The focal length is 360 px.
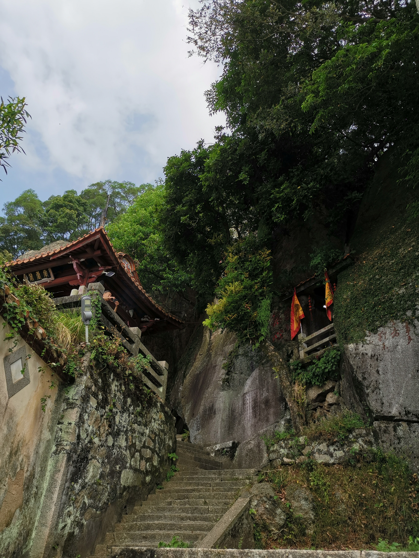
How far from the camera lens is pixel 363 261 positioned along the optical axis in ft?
32.0

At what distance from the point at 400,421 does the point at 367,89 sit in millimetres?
7157

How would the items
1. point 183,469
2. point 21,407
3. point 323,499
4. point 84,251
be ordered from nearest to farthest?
point 21,407
point 323,499
point 183,469
point 84,251

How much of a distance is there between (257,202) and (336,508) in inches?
351

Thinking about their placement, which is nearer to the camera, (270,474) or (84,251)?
(270,474)

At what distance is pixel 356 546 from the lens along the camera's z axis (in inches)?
228

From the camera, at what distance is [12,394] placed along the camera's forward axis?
15.5 feet

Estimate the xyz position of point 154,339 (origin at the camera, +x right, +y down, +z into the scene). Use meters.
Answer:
(-2.87, 3.14, 18.69)

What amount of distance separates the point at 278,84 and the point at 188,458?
418 inches

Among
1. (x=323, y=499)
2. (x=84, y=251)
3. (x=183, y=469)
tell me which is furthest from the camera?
(x=84, y=251)

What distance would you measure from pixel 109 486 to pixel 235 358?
24.0ft

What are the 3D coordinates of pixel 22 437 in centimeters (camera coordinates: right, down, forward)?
(-250, 212, 481)

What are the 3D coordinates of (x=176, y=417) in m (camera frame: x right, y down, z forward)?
(-1.40, 5.97, 15.47)

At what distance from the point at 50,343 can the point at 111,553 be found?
2.95 m

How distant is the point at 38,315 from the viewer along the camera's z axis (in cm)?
549

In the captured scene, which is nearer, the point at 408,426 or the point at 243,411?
the point at 408,426

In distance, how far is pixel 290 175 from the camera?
10930mm

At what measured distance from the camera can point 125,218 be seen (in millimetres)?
20484

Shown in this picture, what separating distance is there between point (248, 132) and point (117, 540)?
11.0 metres

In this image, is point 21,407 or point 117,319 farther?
point 117,319

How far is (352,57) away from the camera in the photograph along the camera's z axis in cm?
724

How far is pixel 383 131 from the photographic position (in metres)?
10.8

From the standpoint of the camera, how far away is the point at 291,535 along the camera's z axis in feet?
19.9
